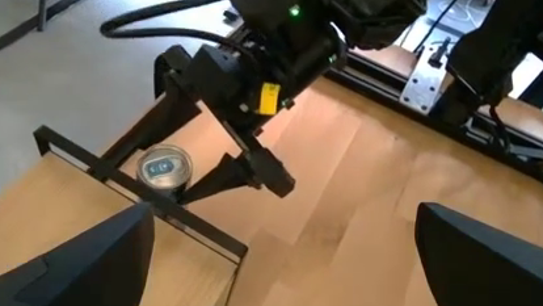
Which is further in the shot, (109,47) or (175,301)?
(109,47)

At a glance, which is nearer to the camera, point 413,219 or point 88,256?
point 88,256

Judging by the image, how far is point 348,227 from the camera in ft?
1.82

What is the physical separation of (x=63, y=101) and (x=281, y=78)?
152.8 centimetres

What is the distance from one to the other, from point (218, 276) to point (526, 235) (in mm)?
480

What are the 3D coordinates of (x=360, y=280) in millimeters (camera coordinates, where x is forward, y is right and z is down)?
(513, 104, 150)

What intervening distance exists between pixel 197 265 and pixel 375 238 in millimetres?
295

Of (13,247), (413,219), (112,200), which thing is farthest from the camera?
(413,219)

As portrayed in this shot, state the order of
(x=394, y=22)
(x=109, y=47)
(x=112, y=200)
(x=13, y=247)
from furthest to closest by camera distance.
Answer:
(x=109, y=47)
(x=394, y=22)
(x=112, y=200)
(x=13, y=247)

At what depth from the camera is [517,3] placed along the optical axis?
0.54 m

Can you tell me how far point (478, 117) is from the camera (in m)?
0.72

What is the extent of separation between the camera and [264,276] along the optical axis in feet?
1.61

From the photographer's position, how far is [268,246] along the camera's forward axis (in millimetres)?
516

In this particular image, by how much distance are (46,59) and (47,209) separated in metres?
1.70

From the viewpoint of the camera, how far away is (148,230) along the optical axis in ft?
0.33

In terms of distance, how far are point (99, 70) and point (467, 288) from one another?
6.295 feet

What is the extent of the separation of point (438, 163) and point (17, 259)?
1.868ft

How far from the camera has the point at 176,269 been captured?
32.3 centimetres

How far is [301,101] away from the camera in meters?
0.69

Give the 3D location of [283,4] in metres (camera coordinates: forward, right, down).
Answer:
(0.321, 0.009, -0.112)

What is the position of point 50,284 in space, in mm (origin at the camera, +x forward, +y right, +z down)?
(62, -34, 20)

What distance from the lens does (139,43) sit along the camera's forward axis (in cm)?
196.2

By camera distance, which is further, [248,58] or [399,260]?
[399,260]
